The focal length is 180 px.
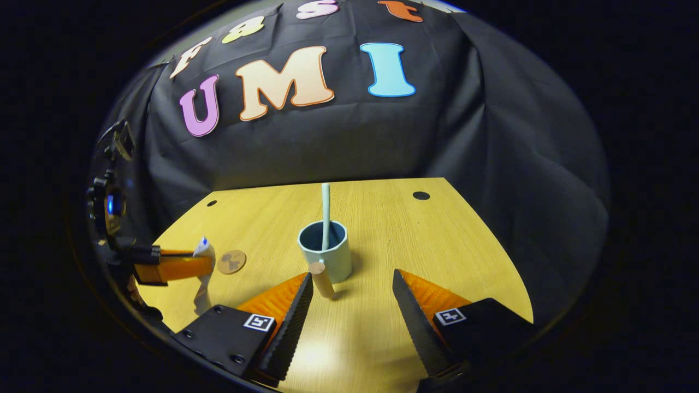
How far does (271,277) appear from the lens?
0.28m

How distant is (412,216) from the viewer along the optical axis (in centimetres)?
41.3

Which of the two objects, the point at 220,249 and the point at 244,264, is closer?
the point at 244,264

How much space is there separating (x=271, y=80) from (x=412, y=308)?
0.72 metres

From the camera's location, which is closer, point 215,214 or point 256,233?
point 256,233

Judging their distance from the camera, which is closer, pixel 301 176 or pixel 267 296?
pixel 267 296

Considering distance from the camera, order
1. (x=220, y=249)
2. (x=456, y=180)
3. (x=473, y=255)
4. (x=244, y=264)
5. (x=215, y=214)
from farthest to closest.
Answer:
(x=456, y=180), (x=215, y=214), (x=220, y=249), (x=244, y=264), (x=473, y=255)

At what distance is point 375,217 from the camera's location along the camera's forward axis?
42.8cm

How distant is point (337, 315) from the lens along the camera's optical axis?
21.0 centimetres

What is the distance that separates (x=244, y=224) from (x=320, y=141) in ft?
1.27

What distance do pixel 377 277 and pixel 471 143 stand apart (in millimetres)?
661

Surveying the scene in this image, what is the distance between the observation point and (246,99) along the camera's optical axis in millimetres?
450

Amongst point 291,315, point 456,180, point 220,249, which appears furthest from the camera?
point 456,180

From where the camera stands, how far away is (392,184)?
0.58 m

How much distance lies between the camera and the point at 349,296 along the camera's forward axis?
0.24m

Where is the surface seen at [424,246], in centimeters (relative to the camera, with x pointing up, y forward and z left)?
(-10.3, 32.1, -15.0)

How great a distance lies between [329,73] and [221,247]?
67.0 cm

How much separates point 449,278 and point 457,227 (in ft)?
0.51

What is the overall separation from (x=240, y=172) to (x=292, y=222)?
1.349 ft

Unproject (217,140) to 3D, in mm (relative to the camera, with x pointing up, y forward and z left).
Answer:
(291, 535, 560)

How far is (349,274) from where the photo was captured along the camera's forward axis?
27.9cm

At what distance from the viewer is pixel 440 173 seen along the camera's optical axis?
0.62m

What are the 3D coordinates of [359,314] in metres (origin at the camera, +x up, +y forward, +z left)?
(-0.192, 0.210, -0.014)
